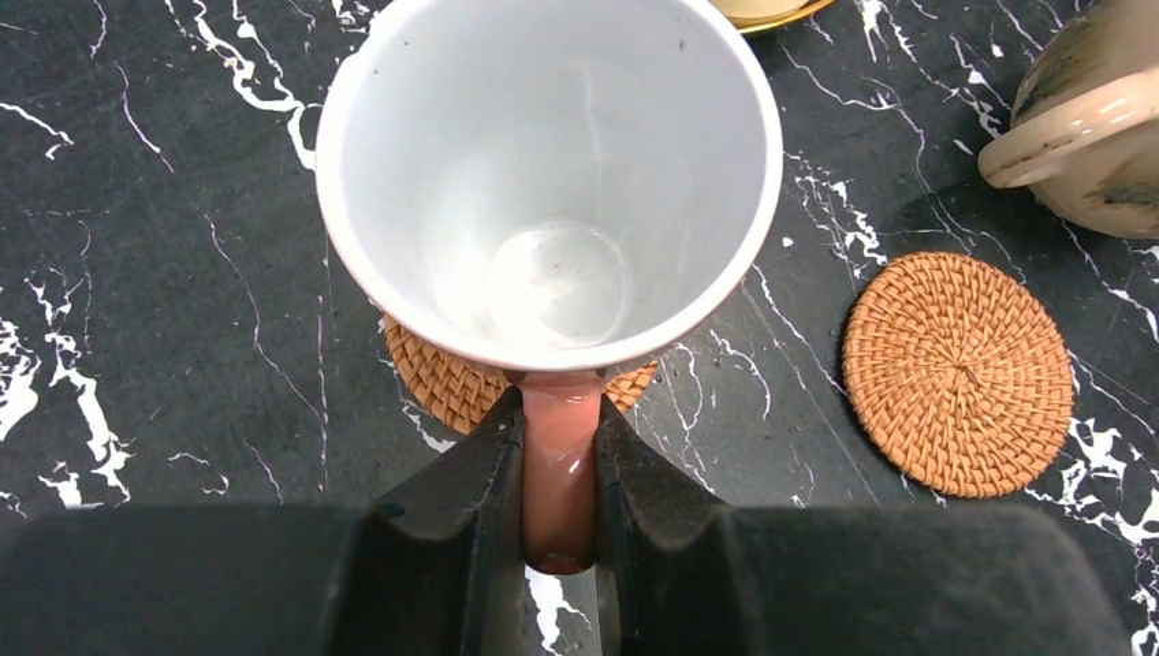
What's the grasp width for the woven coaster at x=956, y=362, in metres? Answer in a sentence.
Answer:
The estimated width of the woven coaster at x=956, y=362 is 0.097 metres.
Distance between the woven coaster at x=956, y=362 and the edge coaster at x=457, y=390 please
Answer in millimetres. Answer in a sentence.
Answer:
A straight line from the woven coaster at x=956, y=362 to the edge coaster at x=457, y=390 would be 197 millimetres long.
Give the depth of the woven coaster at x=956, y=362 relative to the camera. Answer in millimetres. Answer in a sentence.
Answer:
From where the picture was taken, the woven coaster at x=956, y=362 is about 235 millimetres away.
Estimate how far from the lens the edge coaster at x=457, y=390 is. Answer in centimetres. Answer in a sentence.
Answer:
Along the camera's viewing axis, the edge coaster at x=457, y=390 is 21.1 centimetres out.
